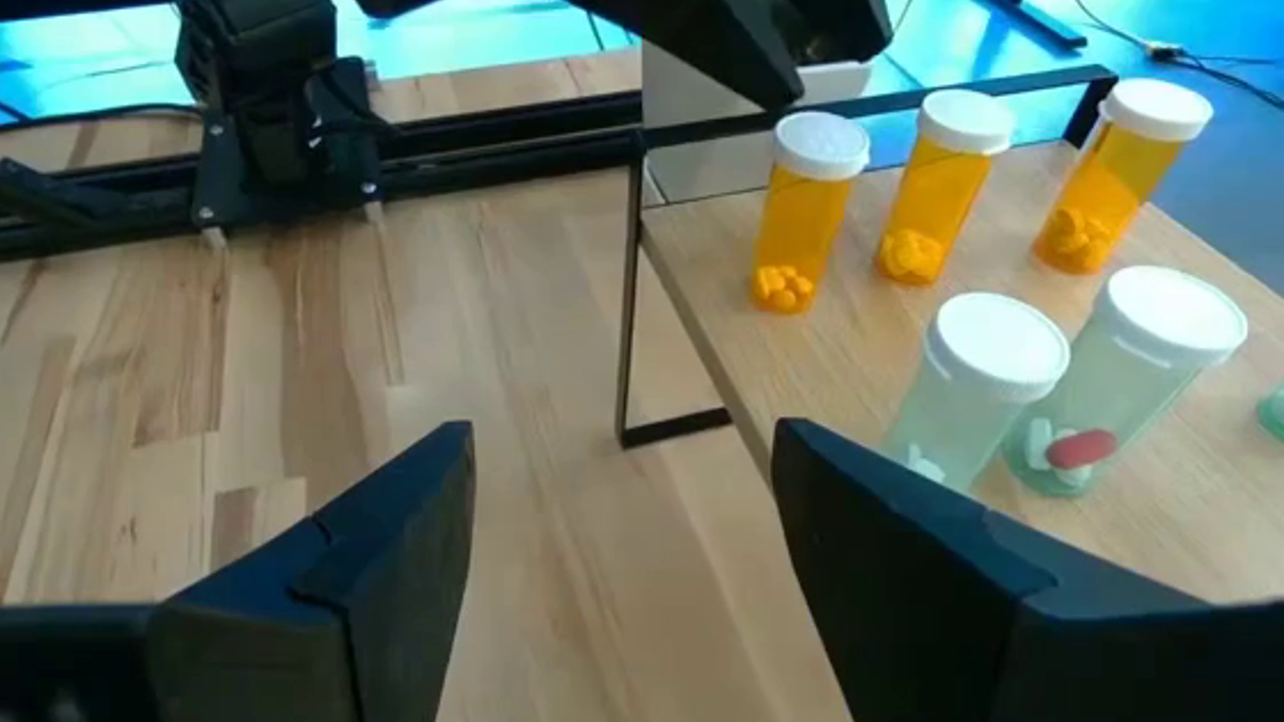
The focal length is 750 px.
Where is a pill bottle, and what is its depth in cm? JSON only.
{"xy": [1163, 331], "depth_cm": 16.2}
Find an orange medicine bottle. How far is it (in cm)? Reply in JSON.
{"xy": [821, 145], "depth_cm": 21.1}
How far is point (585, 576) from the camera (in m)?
0.34
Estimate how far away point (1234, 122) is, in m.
2.27
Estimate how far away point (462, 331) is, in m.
0.44
